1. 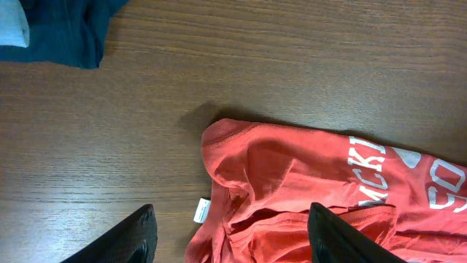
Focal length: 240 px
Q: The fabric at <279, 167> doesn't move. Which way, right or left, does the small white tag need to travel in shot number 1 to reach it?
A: Right
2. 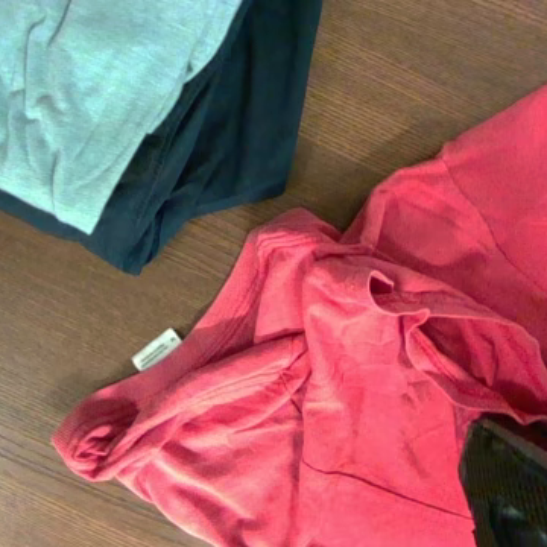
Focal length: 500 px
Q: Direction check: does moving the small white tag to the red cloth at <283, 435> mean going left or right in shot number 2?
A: Right
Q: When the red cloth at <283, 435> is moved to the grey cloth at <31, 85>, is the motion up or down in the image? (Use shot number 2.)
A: Up
